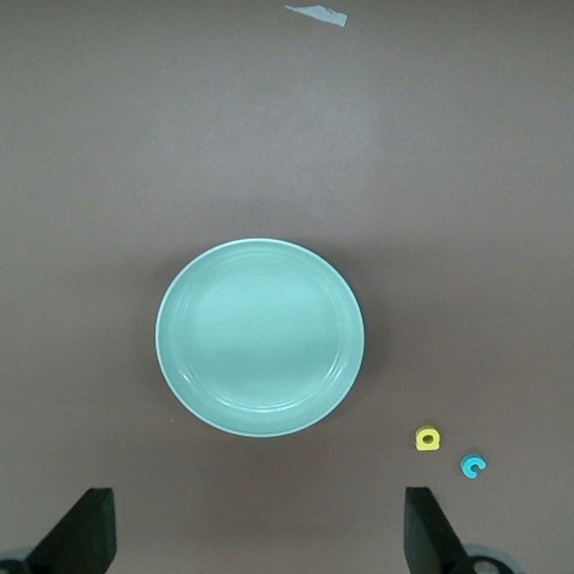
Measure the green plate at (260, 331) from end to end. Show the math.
Real span ≈ 19.7 cm
Edge pixels: (156, 338), (362, 338)
Apparent span = 362 − 156 = 206 px
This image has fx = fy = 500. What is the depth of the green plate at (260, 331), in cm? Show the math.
Distance from the camera = focal length × real span / apparent span = 500 × 19.7 / 206 = 47.8 cm
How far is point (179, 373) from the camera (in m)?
0.487
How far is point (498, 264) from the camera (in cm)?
48.2
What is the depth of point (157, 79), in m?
0.438
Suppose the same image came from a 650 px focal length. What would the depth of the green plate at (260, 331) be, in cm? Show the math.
Distance from the camera = focal length × real span / apparent span = 650 × 19.7 / 206 = 62.2 cm
